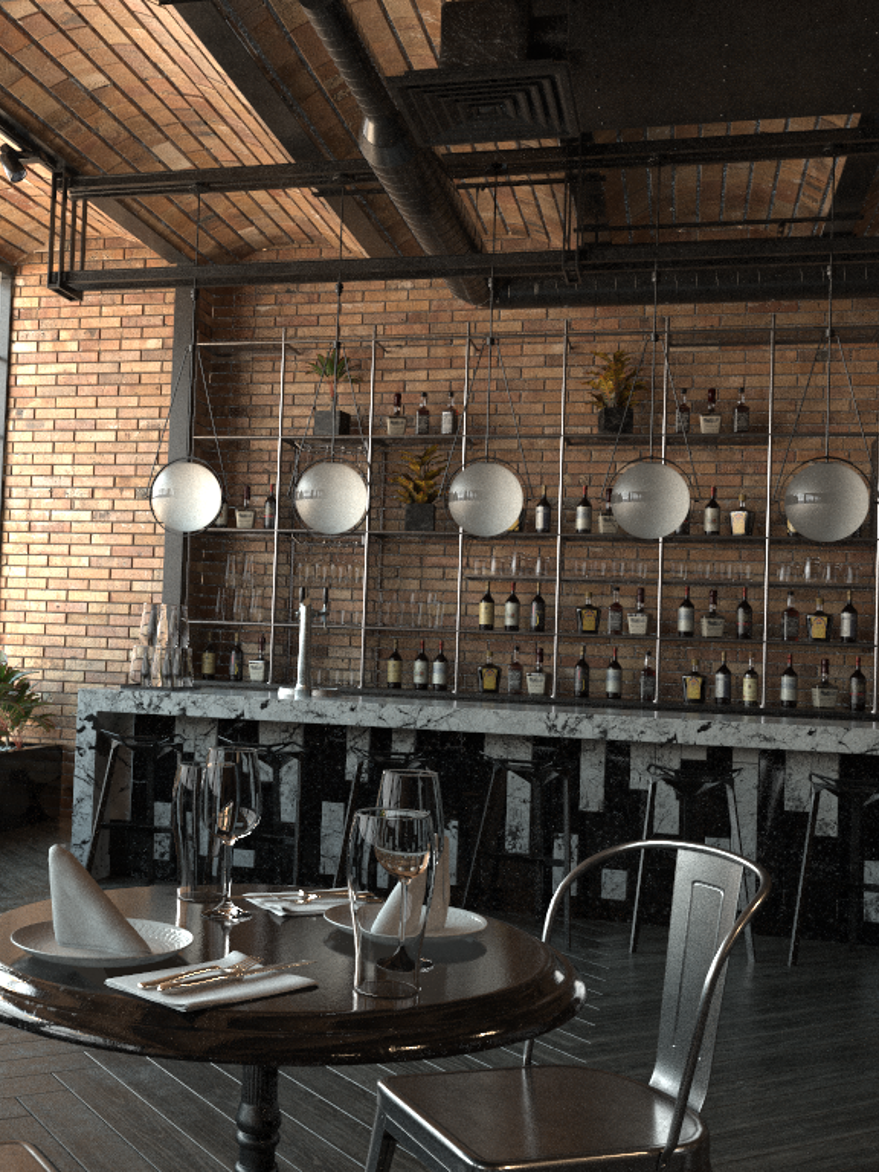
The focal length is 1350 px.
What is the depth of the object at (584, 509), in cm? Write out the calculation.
Opposite edges: (583, 485), (582, 534)
Physical span ≈ 28.5 cm
Apparent span = √((583 - 582)² + (534 - 485)²) = 49 px
Distance = focal length · physical span / apparent span = 1350 · 28.5 / 49 = 785.2 cm
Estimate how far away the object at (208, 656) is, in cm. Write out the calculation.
Opposite edges: (210, 631), (207, 680)
Physical span ≈ 30.5 cm
Apparent span = √((210 - 207)² + (680 - 631)²) = 49 px
Distance = focal length · physical span / apparent span = 1350 · 30.5 / 49 = 840.3 cm
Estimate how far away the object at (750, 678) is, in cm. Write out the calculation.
Opposite edges: (750, 657), (751, 707)
Physical span ≈ 28.4 cm
Apparent span = √((751 - 750)² + (707 - 657)²) = 50 px
Distance = focal length · physical span / apparent span = 1350 · 28.4 / 50 = 766.8 cm
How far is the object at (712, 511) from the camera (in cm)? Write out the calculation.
Opposite edges: (712, 487), (712, 536)
Physical span ≈ 28.0 cm
Apparent span = 536 - 487 = 49 px
Distance = focal length · physical span / apparent span = 1350 · 28.0 / 49 = 771.4 cm
